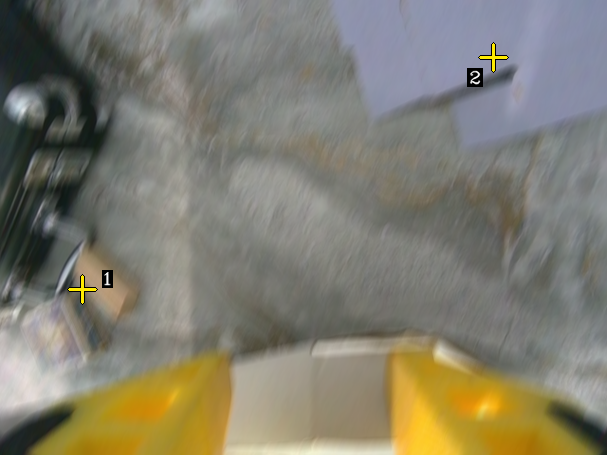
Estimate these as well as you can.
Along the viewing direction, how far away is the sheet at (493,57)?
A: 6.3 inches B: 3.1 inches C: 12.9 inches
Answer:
A: 6.3 inches
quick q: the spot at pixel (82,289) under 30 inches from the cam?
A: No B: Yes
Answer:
B: Yes
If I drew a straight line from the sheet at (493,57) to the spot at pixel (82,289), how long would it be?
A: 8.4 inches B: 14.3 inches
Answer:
B: 14.3 inches
